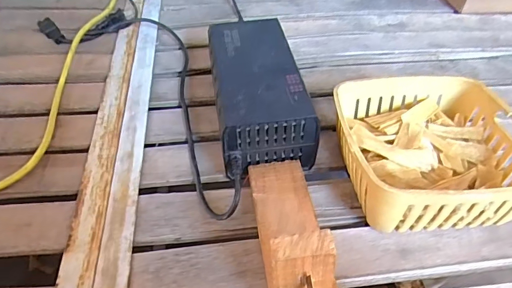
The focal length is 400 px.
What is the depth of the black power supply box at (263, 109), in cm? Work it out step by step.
Edges: (223, 23), (243, 177)
Physical span ≈ 19.6 cm
Span in pixels = sqrt((243 - 223)^2 + (177 - 23)^2) = 155 px
Distance = focal length * physical span / span in pixels = 400 * 19.6 / 155 = 50.6 cm
